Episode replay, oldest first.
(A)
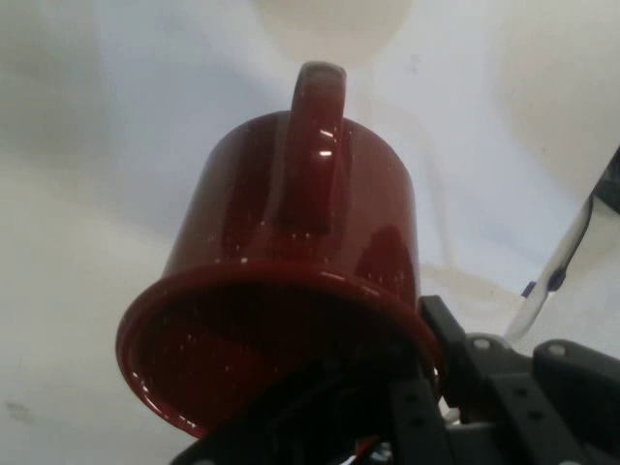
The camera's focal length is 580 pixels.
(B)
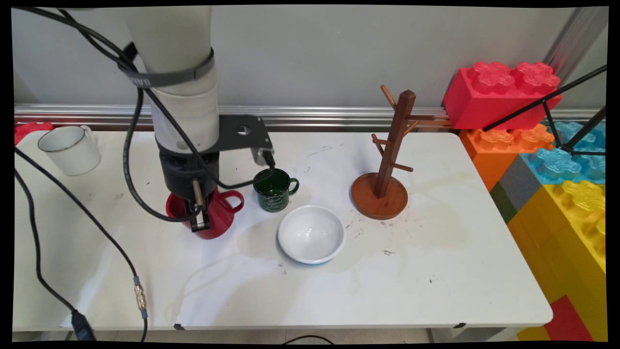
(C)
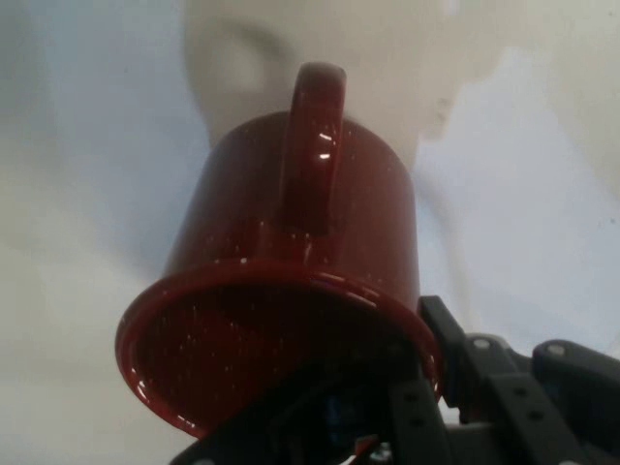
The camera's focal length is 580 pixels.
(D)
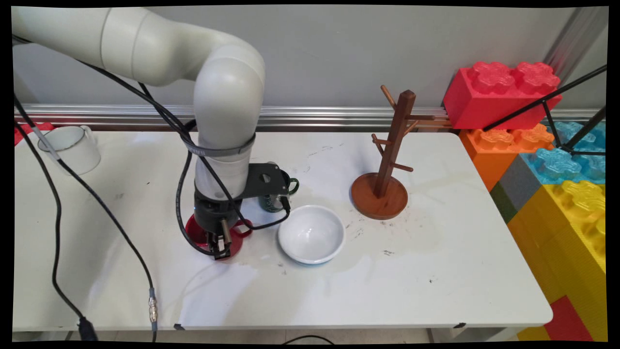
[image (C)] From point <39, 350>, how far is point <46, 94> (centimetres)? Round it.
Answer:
14 cm
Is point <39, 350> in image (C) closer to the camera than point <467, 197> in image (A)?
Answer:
Yes
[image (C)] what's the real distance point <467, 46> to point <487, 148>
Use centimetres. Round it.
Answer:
4 cm
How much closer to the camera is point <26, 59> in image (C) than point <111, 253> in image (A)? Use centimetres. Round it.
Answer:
15 cm
